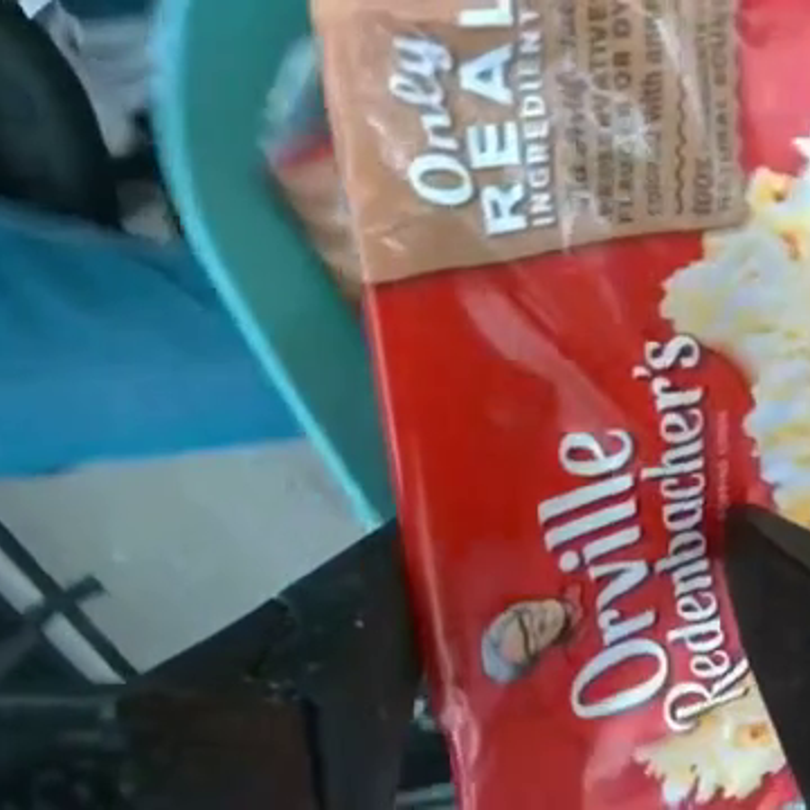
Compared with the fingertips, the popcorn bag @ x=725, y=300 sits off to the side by 18 mm right.
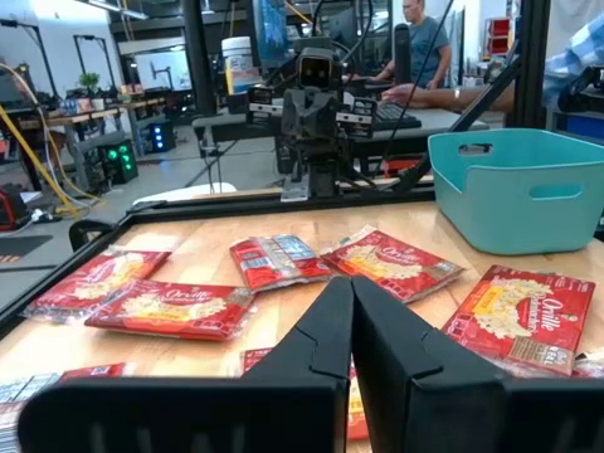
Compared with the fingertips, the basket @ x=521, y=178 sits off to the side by 222 mm right.
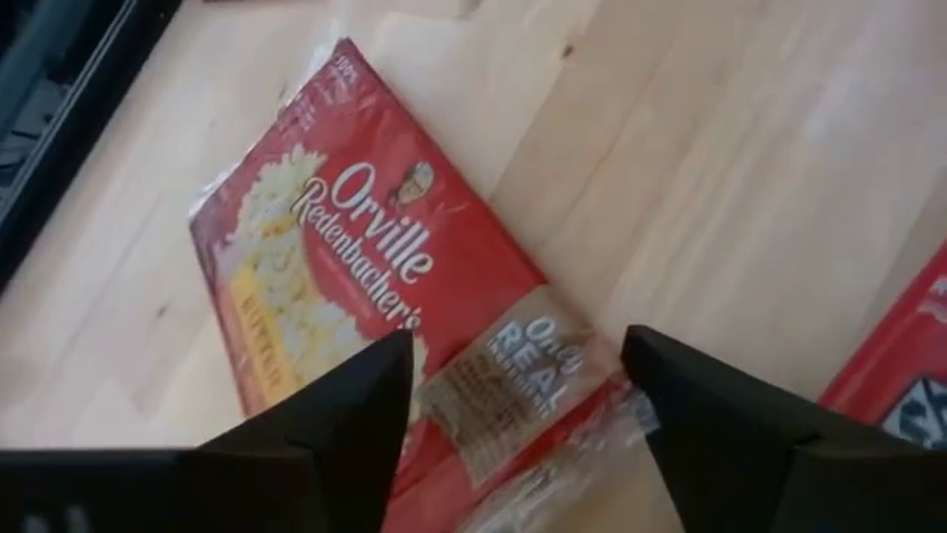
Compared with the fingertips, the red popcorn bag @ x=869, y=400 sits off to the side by 52 mm right.
